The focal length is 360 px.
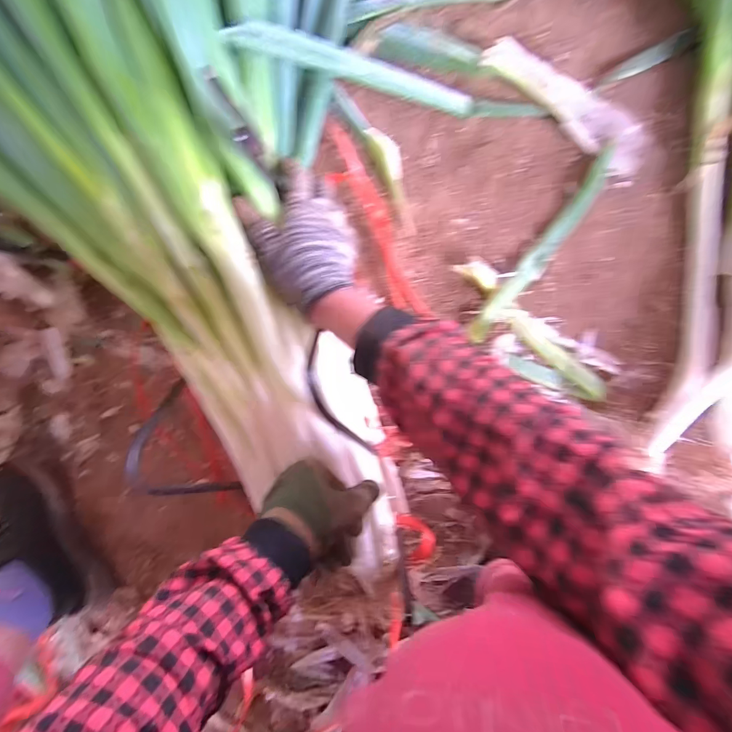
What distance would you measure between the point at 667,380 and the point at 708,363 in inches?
1.56

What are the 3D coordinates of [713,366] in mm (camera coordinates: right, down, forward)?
(376, 0, 387)

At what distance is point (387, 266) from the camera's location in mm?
442

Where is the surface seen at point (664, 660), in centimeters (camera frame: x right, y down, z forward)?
(10.5, 10.3, 12.4)

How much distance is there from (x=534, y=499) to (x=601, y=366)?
0.998ft

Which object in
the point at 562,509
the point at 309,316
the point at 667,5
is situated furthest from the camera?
the point at 667,5

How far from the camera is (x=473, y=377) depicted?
0.783ft

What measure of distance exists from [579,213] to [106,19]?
45.9 centimetres

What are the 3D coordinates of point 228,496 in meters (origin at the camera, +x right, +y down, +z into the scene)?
(-0.194, 0.185, 0.500)

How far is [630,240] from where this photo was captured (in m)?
0.412

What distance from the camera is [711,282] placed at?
1.287ft

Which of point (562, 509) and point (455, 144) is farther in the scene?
point (455, 144)

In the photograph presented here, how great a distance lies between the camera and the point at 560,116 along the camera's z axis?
402 millimetres

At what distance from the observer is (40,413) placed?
53.1 centimetres

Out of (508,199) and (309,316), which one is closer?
(309,316)

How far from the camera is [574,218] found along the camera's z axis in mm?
413

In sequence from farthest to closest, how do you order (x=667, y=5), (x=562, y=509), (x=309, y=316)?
(x=667, y=5) > (x=309, y=316) > (x=562, y=509)

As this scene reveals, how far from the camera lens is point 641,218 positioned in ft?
1.337

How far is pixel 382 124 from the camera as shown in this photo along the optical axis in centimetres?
43.2

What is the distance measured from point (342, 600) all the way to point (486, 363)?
287 millimetres

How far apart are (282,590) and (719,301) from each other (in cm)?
52.6

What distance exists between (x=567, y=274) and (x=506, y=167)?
0.147 metres

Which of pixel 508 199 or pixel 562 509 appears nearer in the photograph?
pixel 562 509
